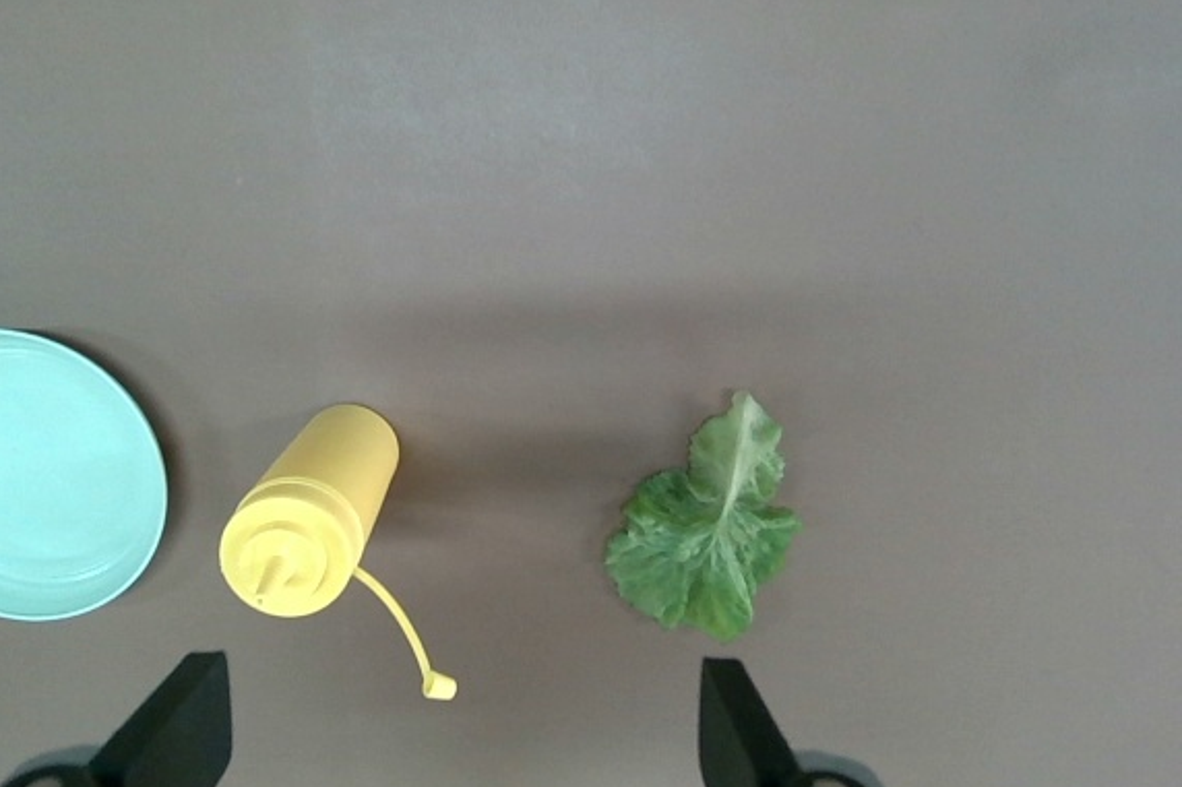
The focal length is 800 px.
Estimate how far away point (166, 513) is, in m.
0.521
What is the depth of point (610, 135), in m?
0.482
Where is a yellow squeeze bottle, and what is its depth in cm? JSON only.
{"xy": [298, 533], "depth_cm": 36.0}
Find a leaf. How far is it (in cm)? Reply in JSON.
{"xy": [701, 540], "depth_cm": 52.4}
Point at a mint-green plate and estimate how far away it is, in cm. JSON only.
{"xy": [13, 476], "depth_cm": 53.1}
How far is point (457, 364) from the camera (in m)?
0.516
